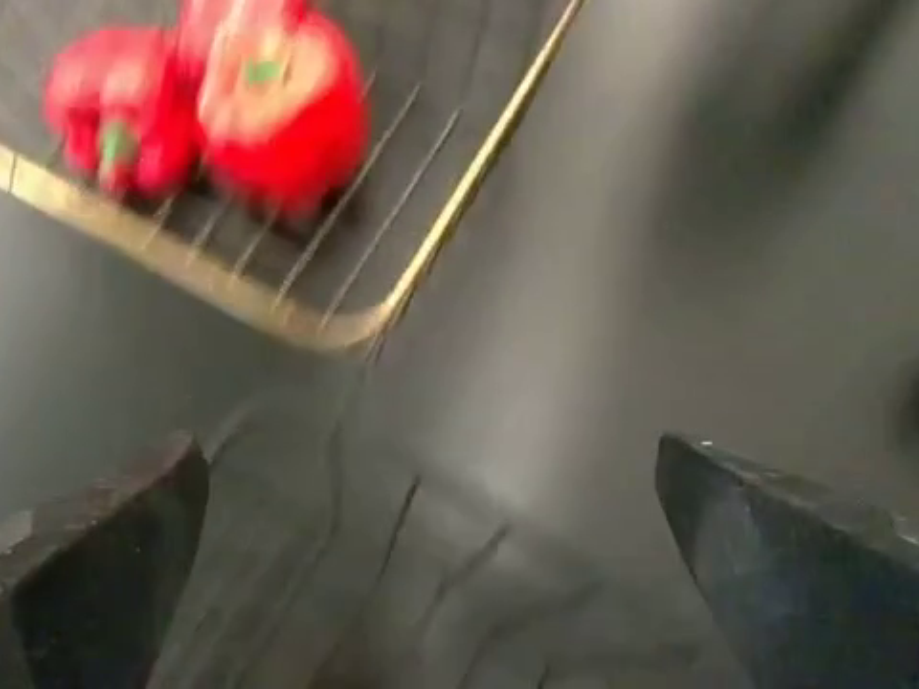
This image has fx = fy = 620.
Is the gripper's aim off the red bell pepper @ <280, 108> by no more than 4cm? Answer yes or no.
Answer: no
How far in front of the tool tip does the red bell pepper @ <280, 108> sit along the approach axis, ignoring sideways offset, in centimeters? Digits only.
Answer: 20
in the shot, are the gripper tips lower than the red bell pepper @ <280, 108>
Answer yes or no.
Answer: yes
